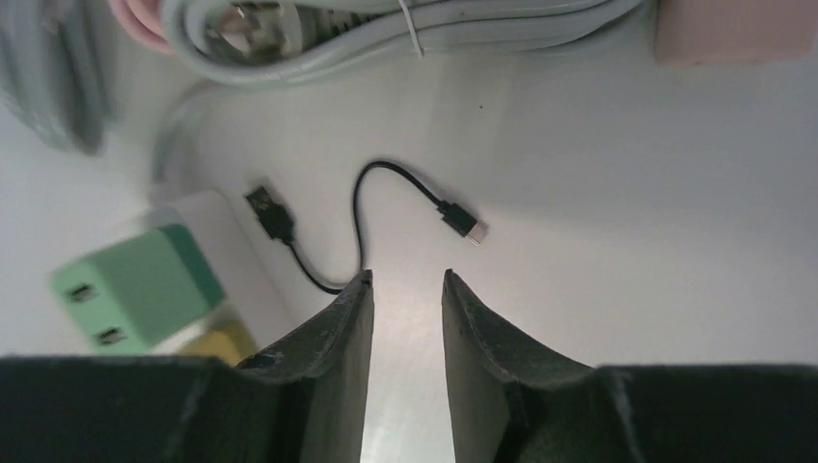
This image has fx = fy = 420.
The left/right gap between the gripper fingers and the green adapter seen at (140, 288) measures 97 millimeters left.
